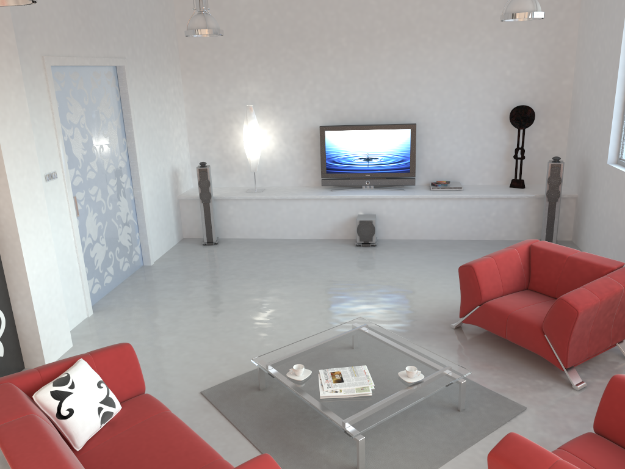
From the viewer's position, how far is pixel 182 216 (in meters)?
8.02

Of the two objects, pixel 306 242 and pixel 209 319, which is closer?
pixel 209 319

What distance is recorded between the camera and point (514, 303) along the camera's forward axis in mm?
4555

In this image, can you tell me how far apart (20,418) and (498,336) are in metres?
3.78

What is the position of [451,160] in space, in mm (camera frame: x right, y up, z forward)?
(2007, 1063, 7825)

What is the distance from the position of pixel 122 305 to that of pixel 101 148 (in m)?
1.75

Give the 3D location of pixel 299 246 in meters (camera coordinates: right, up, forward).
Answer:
(-0.17, -0.17, 7.53)

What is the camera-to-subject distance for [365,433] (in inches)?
142

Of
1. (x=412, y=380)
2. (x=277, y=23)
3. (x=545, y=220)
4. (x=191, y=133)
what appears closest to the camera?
(x=412, y=380)

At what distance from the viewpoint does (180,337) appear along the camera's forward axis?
5058 millimetres

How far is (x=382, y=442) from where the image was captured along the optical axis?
3.52m

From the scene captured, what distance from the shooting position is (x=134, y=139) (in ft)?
21.4

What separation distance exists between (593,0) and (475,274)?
422cm

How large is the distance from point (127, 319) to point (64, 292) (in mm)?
661

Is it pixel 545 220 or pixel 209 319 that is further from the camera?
pixel 545 220

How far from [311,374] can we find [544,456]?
177 cm

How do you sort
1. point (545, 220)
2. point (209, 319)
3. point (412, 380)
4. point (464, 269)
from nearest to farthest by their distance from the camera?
point (412, 380)
point (464, 269)
point (209, 319)
point (545, 220)

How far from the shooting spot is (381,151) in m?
7.68

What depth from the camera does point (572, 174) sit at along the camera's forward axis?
729 cm

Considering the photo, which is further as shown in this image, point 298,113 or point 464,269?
point 298,113

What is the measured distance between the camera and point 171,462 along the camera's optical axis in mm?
2855

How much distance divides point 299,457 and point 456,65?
5.86m

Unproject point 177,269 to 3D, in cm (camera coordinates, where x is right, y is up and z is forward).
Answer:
(-171, -44, 684)
